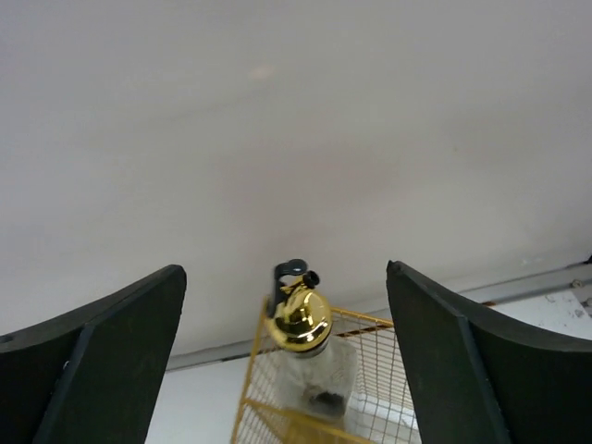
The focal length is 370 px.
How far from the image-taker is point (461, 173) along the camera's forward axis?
1.157ft

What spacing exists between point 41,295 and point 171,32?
331 millimetres

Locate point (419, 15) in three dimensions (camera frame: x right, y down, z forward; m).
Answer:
(0.081, -0.139, 0.240)

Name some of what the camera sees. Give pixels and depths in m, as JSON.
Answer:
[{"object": "gold spout", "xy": [301, 319], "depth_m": 0.182}]

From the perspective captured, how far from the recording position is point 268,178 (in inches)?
12.65

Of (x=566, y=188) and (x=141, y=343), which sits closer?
(x=141, y=343)

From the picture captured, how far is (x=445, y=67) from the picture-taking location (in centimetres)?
27.0

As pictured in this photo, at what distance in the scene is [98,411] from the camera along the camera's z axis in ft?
0.28

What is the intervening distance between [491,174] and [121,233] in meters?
0.36

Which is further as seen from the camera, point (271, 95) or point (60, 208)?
point (60, 208)

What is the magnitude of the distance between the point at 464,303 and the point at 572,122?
0.33m

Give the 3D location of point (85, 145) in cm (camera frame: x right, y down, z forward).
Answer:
(-16.0, -6.0, 27.3)

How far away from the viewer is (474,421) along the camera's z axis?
3.02 inches

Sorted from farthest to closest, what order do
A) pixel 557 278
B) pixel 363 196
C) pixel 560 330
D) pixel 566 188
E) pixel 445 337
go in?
1. pixel 557 278
2. pixel 560 330
3. pixel 566 188
4. pixel 363 196
5. pixel 445 337

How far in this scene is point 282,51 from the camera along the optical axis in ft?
0.80

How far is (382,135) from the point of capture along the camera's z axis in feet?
1.00

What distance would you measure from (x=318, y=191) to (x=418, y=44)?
145 millimetres

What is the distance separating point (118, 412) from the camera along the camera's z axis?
0.10 metres
